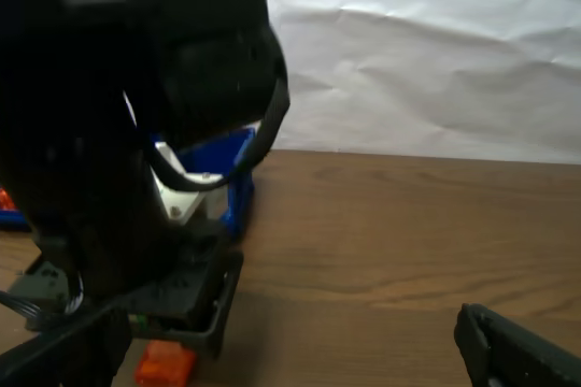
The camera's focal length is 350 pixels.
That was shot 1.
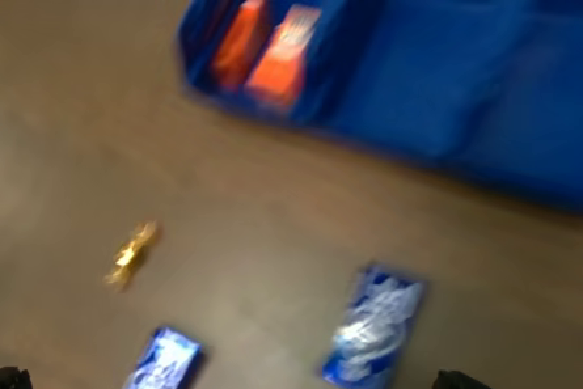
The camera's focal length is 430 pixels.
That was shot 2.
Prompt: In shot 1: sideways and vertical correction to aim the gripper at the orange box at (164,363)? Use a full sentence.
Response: For the TCP to aim directly at the orange box at (164,363), the required in-plane correction is 0.095 m to the left and 0.148 m down.

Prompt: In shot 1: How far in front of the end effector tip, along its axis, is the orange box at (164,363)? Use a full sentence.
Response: The remaining forward travel before the fingers are even with the orange box at (164,363) is 0.087 m.

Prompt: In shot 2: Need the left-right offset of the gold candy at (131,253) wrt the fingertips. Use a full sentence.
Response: The off-center distance of the gold candy at (131,253) from the gripper centerline is 0.087 m to the left.

